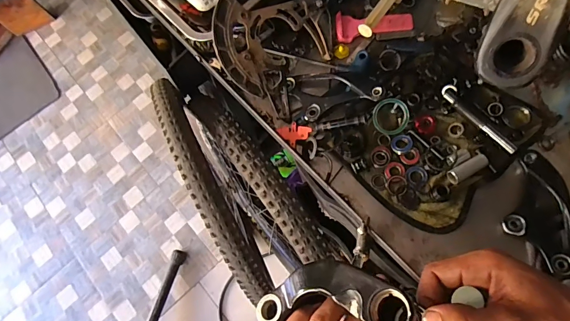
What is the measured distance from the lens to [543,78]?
20.20 inches

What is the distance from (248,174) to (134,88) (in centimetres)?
113.2

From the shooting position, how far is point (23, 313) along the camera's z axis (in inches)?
55.41

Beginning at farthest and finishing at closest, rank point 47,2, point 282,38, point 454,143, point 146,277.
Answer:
point 47,2 → point 146,277 → point 282,38 → point 454,143

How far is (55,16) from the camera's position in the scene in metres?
1.81

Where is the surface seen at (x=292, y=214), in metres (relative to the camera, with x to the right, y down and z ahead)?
(0.016, 0.107, 0.730)

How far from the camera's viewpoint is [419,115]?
1.729ft

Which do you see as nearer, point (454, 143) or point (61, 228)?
point (454, 143)

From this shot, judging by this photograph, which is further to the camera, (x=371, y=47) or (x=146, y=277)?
(x=146, y=277)

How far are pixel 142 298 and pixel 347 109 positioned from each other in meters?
1.18

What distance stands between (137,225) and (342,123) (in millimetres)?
1163

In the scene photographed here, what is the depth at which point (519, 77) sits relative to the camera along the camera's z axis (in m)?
0.25

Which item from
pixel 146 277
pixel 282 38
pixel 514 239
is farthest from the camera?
pixel 146 277

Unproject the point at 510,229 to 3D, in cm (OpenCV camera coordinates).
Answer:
(29.2, 8.9, 45.9)

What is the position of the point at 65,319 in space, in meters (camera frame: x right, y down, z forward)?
(-0.787, 0.573, 1.379)

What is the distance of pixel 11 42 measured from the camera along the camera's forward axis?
1741mm

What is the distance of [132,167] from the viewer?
1.52 meters

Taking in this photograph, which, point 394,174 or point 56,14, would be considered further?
point 56,14

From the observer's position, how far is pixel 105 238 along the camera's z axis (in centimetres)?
143.8

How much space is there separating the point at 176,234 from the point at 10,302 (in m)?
0.65

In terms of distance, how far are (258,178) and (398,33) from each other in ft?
1.21

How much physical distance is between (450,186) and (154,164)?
1.28 meters

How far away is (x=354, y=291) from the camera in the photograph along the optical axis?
244 mm
